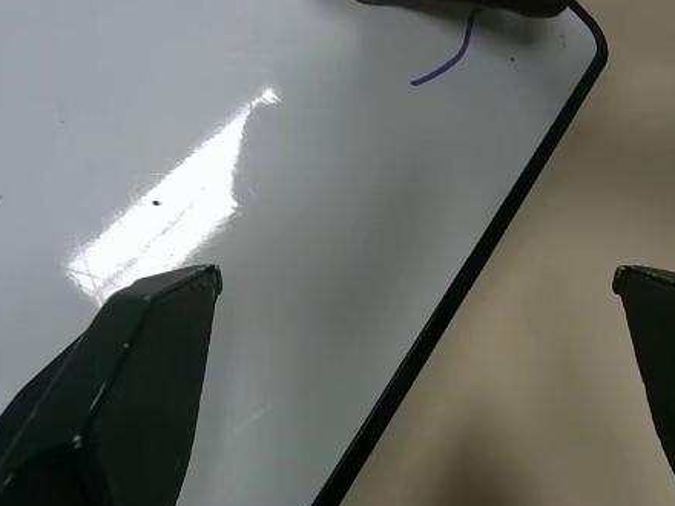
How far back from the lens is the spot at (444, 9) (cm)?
17.0 cm.
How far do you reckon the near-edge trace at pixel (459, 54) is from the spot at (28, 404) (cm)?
14.2 cm.
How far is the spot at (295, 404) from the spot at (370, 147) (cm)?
6.5 cm.
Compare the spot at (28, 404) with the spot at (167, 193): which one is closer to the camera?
The spot at (28, 404).
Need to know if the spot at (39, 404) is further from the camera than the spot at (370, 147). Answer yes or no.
No.
